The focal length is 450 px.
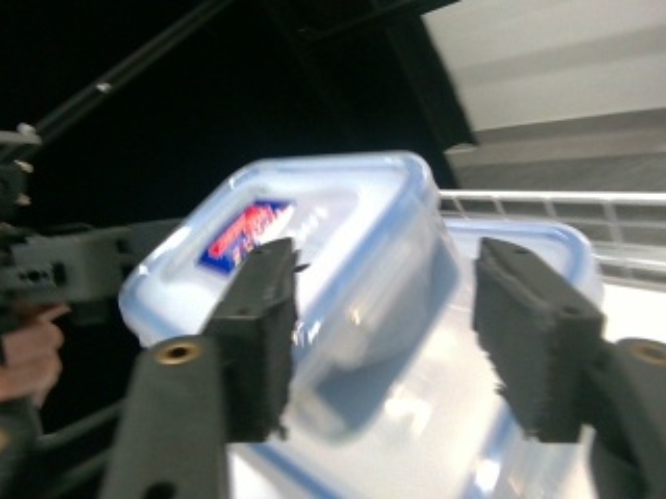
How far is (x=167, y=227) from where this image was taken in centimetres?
23.5

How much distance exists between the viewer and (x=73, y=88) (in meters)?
1.039

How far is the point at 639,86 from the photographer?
1.395 m

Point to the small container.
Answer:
[346, 227]

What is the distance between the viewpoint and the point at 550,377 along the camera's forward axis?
0.073 metres

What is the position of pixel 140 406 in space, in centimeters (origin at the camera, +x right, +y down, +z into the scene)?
(-2.4, 2.0, 5.8)

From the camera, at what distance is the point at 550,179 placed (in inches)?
59.55

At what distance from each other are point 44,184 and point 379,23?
0.878 metres

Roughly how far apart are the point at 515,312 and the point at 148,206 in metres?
1.204

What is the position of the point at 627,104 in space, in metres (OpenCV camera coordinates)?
(0.978, -0.480, 1.456)

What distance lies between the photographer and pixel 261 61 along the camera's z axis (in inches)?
51.16

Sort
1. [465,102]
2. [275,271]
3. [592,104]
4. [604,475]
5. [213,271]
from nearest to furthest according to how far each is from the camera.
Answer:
[604,475] < [275,271] < [213,271] < [592,104] < [465,102]

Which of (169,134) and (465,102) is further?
(465,102)

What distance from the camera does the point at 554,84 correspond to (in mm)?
1546

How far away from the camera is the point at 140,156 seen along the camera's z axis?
1.139m

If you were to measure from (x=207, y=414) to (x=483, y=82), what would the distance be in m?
1.858

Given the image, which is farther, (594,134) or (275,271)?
(594,134)

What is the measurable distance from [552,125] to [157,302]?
1.782 m
